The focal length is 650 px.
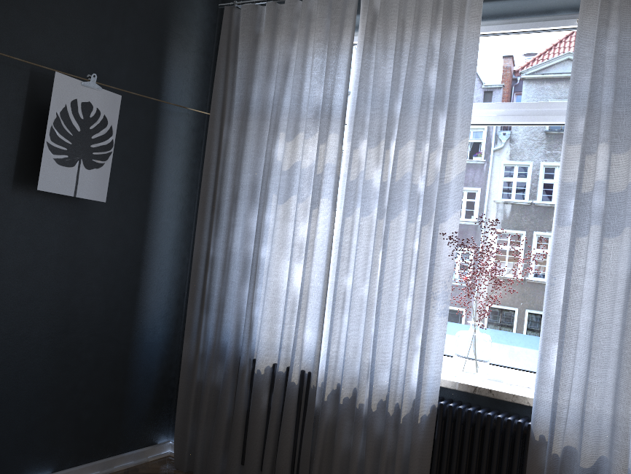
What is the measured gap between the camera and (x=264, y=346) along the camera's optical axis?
3.56 meters

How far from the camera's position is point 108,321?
3.62m

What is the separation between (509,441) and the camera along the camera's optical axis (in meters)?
2.86

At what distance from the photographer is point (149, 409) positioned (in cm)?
395

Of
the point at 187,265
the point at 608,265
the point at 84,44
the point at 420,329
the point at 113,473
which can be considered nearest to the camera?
the point at 608,265

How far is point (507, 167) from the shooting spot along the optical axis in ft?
10.9

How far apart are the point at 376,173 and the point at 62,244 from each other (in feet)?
5.39

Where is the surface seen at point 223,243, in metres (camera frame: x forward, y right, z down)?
(3.76, -0.53, 0.04)

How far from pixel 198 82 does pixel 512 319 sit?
235 cm

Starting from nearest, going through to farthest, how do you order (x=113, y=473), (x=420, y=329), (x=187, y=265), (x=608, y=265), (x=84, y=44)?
1. (x=608, y=265)
2. (x=420, y=329)
3. (x=84, y=44)
4. (x=113, y=473)
5. (x=187, y=265)

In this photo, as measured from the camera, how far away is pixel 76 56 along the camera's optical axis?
330cm

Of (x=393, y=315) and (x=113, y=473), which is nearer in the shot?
(x=393, y=315)

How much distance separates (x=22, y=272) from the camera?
3153mm

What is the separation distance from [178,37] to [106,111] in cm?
80

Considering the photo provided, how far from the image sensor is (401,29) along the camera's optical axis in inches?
127

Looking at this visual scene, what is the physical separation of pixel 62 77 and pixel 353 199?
1.53 metres

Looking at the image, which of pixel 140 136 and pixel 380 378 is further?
pixel 140 136

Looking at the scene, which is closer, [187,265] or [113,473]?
[113,473]

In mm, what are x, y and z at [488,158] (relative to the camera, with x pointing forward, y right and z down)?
(3377, 909, -411)

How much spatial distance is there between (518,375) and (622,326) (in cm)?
70

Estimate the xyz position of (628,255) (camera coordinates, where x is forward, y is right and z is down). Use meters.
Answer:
(2.64, 1.29, 0.08)

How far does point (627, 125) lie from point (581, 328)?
866 millimetres

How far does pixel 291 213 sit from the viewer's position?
11.7 feet
